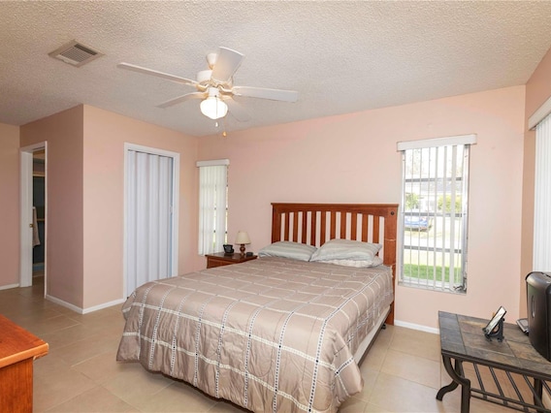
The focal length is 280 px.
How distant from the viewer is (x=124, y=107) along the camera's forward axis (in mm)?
3554

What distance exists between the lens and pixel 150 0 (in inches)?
66.1

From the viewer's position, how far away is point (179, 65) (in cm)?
242

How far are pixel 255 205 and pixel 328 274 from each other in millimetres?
2032

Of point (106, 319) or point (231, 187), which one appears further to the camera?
point (231, 187)

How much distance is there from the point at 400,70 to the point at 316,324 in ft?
7.31

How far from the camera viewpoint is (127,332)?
220 centimetres

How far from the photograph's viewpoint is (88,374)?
2.25 m

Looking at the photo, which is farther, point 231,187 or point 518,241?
point 231,187

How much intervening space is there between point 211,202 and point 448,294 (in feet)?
12.1

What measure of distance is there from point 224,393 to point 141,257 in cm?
321

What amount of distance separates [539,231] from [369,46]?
1.99 metres

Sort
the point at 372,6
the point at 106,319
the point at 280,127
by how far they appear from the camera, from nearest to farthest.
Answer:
the point at 372,6 < the point at 106,319 < the point at 280,127

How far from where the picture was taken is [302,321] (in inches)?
63.0

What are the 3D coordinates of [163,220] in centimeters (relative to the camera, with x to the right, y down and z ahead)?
(-185, 23, 468)

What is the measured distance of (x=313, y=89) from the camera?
2.91m

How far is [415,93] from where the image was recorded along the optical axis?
2947 millimetres

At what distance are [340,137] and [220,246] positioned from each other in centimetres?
269

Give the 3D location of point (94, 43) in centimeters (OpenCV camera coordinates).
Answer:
(-136, -123, 213)

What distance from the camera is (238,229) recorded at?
182 inches

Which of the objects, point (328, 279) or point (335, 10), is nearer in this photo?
point (335, 10)

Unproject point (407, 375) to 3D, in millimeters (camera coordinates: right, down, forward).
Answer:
(1075, 1373, 2277)

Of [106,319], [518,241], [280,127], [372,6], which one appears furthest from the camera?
[280,127]
